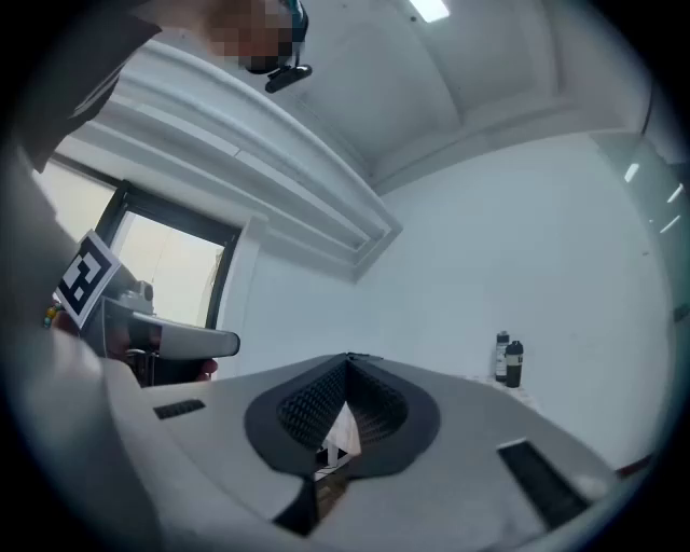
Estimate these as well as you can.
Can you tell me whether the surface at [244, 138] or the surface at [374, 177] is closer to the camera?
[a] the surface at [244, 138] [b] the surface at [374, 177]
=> a
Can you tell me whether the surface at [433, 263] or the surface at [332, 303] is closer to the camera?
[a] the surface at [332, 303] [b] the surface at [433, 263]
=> b
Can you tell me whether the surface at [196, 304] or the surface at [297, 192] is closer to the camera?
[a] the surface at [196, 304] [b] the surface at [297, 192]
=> a
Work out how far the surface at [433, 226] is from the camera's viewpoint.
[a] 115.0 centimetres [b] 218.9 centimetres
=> a
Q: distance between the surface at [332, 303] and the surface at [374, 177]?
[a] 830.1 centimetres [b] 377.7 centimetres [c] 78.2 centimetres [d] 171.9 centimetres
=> d
